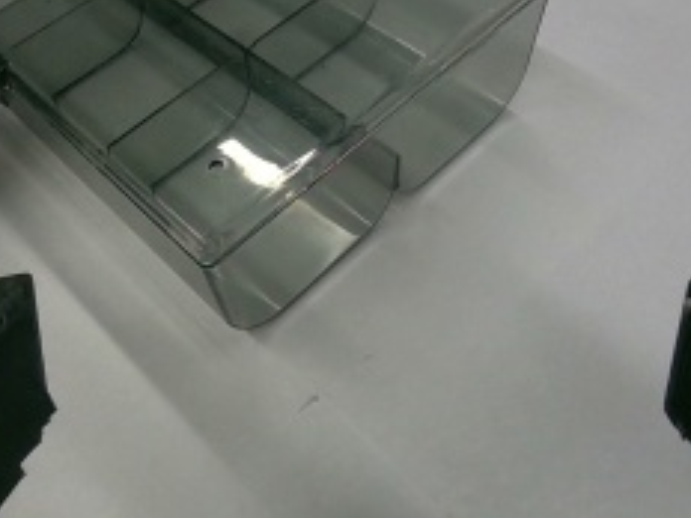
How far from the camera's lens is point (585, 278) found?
0.590ft

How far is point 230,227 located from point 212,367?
0.165ft

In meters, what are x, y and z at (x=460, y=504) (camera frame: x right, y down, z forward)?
(0.026, 0.057, 0.151)

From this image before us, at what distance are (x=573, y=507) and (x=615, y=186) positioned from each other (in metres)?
0.094

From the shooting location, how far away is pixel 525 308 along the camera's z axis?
0.577ft

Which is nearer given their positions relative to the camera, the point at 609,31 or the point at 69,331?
the point at 69,331

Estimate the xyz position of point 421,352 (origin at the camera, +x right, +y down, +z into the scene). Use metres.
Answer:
(0.019, 0.024, 0.171)

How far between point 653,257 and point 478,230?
0.047 metres

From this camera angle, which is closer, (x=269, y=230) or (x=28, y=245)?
(x=269, y=230)

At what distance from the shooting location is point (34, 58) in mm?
206

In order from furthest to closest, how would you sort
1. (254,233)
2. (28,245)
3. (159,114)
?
1. (159,114)
2. (28,245)
3. (254,233)

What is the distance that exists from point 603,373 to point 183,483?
10.7cm

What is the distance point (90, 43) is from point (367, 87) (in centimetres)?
9.7

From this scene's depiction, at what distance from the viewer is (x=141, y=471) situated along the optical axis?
0.513ft

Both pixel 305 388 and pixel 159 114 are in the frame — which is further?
pixel 159 114

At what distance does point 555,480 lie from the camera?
0.154 metres

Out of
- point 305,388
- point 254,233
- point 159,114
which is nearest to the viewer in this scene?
point 254,233

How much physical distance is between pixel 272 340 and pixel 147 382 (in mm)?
35

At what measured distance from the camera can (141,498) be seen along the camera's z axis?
153 millimetres

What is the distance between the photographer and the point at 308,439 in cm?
16.0

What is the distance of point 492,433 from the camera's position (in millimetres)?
159

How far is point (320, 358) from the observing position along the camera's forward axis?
0.559 ft

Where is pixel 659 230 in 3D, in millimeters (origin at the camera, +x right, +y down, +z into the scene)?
(87, -8, 187)
